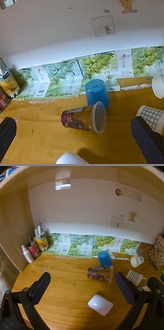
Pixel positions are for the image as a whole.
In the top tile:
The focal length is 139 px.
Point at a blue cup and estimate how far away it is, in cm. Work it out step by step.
Location: (97, 92)
Endpoints: (86, 96), (107, 93)
Size in pixels = sqrt((107 - 86)^2 + (96 - 93)^2) = 21 px
Actual size: about 6.8 cm
Distance from the camera = focal length * actual size / size in pixels = 139 * 6.8 / 21 = 45.0 cm
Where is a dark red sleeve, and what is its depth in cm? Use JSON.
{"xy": [85, 118], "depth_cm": 33.8}
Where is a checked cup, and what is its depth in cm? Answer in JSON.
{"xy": [155, 118], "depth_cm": 27.8}
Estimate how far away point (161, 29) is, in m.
0.38
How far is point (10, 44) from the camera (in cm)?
54.1
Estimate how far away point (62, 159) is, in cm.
28.5
